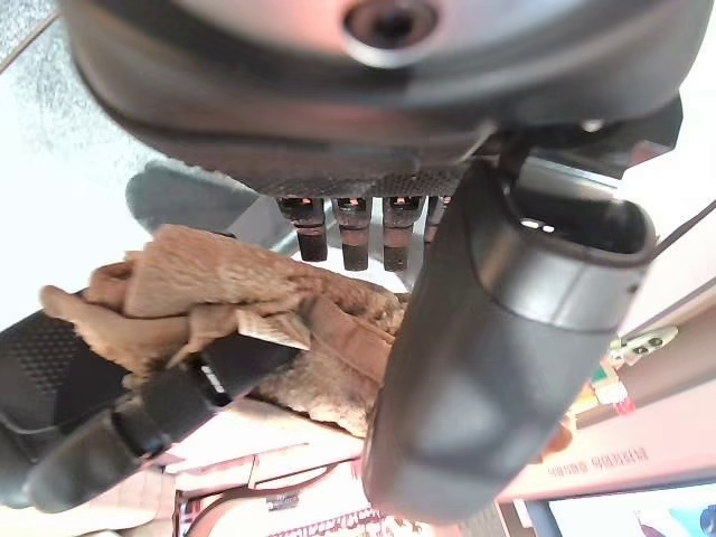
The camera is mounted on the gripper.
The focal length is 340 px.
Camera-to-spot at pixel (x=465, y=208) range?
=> ~2.8 inches
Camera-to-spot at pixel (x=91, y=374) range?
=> ~6.5 inches
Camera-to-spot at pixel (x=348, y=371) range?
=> ~5.9 inches
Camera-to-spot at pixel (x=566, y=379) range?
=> ~2.9 inches
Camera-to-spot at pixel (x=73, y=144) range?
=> ~19.6 inches
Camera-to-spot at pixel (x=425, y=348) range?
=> ~3.2 inches
